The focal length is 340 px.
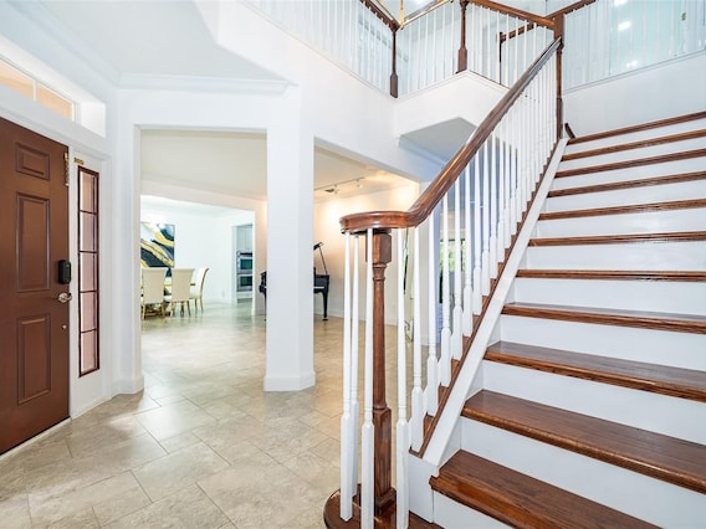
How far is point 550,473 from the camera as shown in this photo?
3.81ft

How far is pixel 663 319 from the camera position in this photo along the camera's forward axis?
133 cm

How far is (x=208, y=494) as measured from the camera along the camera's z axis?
1553mm

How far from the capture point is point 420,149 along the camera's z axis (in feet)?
14.5

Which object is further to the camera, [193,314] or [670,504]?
[193,314]

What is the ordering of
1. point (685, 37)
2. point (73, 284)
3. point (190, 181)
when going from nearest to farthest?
point (73, 284) < point (685, 37) < point (190, 181)

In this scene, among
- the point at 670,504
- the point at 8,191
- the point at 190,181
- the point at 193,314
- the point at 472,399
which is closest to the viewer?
the point at 670,504

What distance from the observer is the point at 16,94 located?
1.93m

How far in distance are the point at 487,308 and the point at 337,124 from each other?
7.65ft

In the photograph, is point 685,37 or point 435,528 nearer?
point 435,528

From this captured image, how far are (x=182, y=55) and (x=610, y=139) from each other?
344 cm

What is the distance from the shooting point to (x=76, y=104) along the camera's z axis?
253cm

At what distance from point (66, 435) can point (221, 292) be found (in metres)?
7.75

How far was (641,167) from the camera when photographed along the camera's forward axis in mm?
2305

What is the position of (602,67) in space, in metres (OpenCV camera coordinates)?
(2.92, -2.31, 4.01)

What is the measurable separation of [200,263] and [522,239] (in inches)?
355

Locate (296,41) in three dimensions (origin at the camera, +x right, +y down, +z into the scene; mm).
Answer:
(-472, -1859, 2836)

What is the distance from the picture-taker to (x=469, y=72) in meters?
3.38

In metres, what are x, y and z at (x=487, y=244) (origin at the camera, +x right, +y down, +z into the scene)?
(0.71, -0.11, 1.80)

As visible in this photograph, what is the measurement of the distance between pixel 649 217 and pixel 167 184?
20.5 ft

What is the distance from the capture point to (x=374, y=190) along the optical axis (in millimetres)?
6476

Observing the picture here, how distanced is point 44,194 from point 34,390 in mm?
1214

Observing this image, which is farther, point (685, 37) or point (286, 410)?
point (685, 37)
